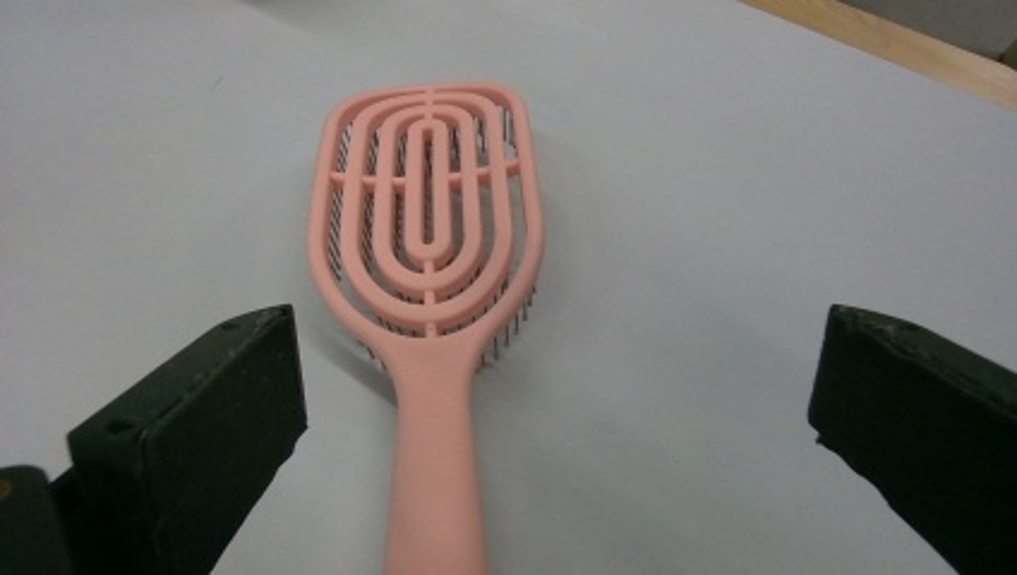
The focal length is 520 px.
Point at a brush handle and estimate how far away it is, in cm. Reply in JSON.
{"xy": [435, 513], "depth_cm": 12.1}
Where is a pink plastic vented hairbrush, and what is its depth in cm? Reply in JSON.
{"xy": [425, 235], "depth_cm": 16.3}
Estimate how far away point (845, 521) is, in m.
0.156
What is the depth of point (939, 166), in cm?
24.9
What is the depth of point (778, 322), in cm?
19.2
